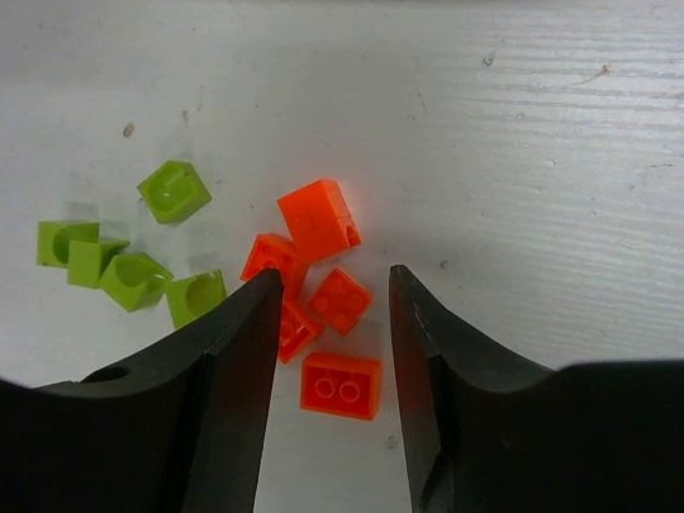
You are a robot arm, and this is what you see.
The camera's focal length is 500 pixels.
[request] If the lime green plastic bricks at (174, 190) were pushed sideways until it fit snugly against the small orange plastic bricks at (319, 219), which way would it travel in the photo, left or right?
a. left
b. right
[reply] b
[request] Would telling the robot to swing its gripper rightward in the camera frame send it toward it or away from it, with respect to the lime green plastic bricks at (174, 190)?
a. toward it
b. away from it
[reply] b
